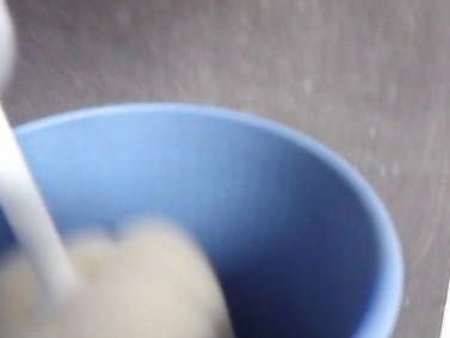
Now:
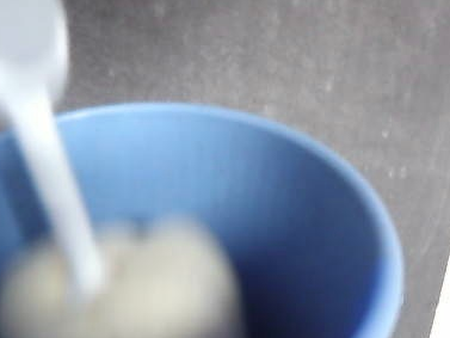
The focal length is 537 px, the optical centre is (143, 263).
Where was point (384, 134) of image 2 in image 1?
[372, 132]
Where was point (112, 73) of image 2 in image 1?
[80, 84]
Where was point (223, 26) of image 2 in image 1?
[192, 32]
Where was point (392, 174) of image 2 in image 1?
[383, 173]
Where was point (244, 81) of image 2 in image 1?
[218, 85]
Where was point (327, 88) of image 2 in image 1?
[306, 88]
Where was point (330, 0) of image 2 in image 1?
[300, 1]
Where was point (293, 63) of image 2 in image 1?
[268, 65]
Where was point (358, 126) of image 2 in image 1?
[343, 124]
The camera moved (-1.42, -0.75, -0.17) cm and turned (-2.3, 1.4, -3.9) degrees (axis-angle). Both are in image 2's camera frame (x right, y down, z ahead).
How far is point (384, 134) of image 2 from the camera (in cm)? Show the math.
Match in image 1: (372, 132)
Lens distortion: small
Without the rotation = (372, 132) rotated by (2.3, -1.4, 3.9) degrees = (368, 126)
Parallax in x = 368 - 384 = -16 px
Pixels from centre = 368 - 143 = 225 px
Depth = (focal length * move right - pixels from centre * move ahead) / parallax = (537 * (-1.42) - 225 * (-0.17)) / (-16) = (-762.54 - (-38.25)) / (-16) = -724.29 / (-16) = 45.3 cm
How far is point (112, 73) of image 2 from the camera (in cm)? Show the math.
Match in image 1: (80, 84)
Lens distortion: small
Without the rotation = (80, 84) rotated by (2.3, -1.4, 3.9) degrees = (79, 55)
Parallax in x = 79 - 112 = -33 px
Pixels from centre = 79 - 143 = -64 px
Depth = (focal length * move right - pixels from centre * move ahead) / parallax = (537 * (-1.42) - (-64) * (-0.17)) / (-33) = (-762.54 - 10.88) / (-33) = -773.42 / (-33) = 23.4 cm
